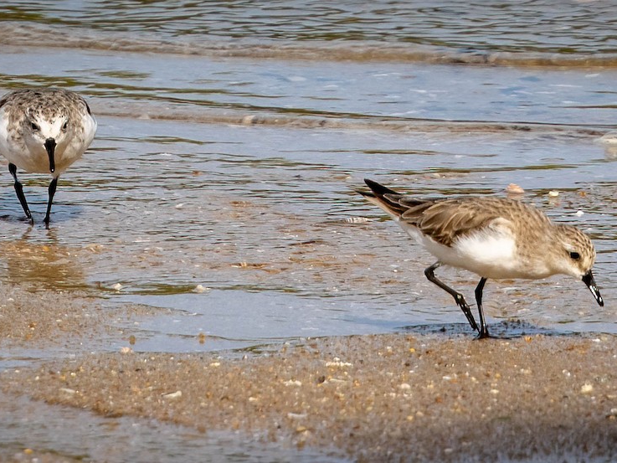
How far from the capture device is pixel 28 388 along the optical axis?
35.7ft

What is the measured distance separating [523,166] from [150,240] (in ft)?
17.4

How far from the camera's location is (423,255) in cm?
1570

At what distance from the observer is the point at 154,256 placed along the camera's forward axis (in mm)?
15566

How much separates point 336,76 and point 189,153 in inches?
325

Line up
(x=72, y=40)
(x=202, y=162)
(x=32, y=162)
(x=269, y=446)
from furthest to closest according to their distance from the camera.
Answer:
1. (x=72, y=40)
2. (x=202, y=162)
3. (x=32, y=162)
4. (x=269, y=446)

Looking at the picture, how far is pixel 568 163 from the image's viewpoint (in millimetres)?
20947

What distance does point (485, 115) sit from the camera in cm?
2542

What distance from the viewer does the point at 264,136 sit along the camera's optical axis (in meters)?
23.3

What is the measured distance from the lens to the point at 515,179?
19.8m

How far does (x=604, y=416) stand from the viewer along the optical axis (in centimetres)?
1032

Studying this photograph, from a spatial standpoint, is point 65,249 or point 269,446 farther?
point 65,249

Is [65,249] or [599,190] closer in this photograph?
[65,249]

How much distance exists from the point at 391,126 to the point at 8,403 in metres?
13.7

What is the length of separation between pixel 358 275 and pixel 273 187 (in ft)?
14.6

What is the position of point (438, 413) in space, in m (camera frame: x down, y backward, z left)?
(0.74, -10.33, -0.53)

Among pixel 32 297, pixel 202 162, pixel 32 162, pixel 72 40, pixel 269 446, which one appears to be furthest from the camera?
pixel 72 40

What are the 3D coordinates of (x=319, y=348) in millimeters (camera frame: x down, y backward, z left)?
(558, -12148, -52)

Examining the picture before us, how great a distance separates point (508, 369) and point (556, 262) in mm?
823

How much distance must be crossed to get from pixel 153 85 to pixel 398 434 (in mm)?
18925

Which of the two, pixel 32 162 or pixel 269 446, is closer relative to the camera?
pixel 269 446

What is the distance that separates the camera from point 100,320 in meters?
13.0

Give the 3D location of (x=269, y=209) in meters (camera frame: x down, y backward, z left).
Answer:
(-0.15, -17.92, 0.28)
